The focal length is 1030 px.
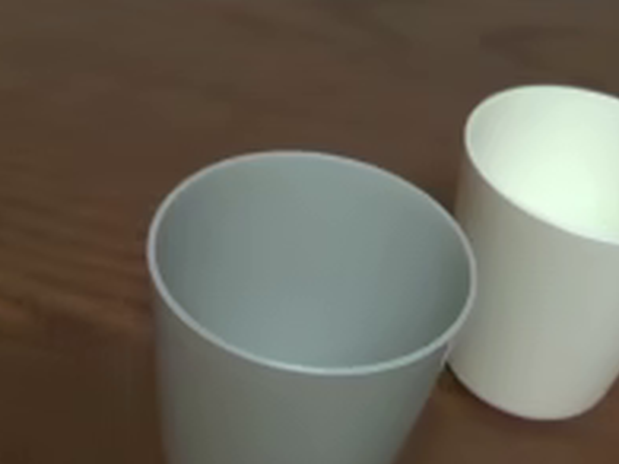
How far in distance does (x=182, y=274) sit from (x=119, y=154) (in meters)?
0.15

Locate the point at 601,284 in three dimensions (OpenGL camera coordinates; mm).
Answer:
(79, -14, -278)

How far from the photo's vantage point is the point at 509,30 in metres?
0.53

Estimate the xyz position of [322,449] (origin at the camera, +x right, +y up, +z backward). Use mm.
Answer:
(3, -48, -240)

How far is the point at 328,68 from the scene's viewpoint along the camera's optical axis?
47.2cm

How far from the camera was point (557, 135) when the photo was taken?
1.079 feet

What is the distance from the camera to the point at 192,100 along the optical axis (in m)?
0.43

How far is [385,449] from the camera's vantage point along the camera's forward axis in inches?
10.03

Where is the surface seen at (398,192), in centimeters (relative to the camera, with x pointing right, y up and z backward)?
(2.4, 1.1, -27.1)

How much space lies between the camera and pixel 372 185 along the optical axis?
0.899 ft

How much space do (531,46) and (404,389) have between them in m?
0.33

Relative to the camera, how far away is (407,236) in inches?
10.68

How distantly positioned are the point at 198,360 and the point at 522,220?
96mm

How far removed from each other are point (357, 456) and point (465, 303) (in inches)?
1.70

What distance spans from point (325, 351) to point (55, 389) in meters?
0.08

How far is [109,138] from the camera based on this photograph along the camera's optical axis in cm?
40.8

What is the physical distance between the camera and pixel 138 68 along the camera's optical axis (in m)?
0.45
